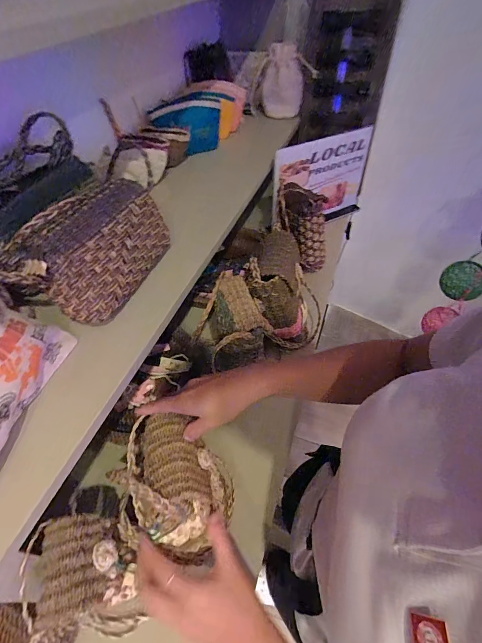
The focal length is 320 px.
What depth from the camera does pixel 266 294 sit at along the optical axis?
52.3 centimetres

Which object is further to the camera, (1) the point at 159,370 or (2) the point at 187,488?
(1) the point at 159,370

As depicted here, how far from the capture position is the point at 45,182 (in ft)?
1.500

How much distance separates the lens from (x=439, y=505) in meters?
0.195

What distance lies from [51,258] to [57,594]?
12.98 inches

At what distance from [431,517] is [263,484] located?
0.338 meters

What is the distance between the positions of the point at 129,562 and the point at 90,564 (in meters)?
0.062

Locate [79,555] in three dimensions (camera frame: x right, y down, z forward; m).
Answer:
(-0.162, 0.235, 0.326)

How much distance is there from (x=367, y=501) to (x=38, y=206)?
1.694 feet

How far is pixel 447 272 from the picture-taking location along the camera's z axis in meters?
1.052

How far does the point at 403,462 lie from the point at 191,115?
0.777 m

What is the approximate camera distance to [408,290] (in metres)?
1.628

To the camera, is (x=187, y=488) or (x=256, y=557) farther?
(x=256, y=557)

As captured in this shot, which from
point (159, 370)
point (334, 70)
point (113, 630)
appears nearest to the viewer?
point (113, 630)

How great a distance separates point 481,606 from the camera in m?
0.161

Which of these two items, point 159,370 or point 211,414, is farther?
point 159,370

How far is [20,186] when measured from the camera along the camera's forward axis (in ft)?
1.421

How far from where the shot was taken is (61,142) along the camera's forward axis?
0.459 metres

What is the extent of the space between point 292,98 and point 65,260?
831 mm

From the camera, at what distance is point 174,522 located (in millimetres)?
337

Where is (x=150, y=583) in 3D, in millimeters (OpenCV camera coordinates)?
(-89, 258, 320)

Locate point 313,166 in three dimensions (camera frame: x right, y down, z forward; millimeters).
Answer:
(182, -389, 812)

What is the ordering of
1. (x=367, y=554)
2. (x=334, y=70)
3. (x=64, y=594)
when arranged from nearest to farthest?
(x=367, y=554) < (x=64, y=594) < (x=334, y=70)
